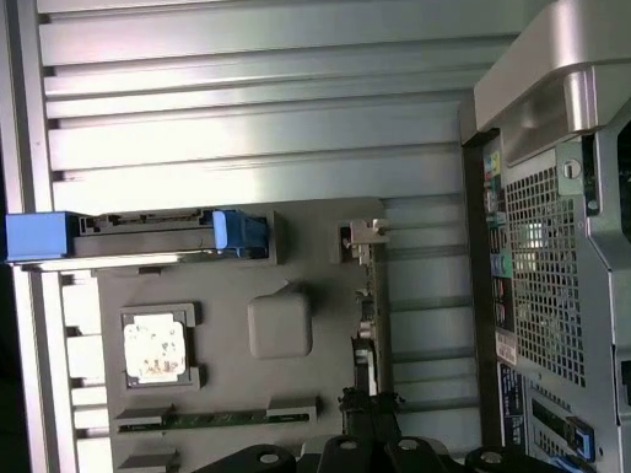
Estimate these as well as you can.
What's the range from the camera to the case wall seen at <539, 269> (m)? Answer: 0.270 meters
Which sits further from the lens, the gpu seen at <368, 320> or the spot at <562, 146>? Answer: the gpu seen at <368, 320>
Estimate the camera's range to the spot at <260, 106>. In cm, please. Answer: 37.8 centimeters
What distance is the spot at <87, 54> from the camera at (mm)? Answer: 387 millimeters
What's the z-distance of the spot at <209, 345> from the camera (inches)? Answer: 14.5 inches
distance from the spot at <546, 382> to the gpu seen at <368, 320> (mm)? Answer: 109 millimeters
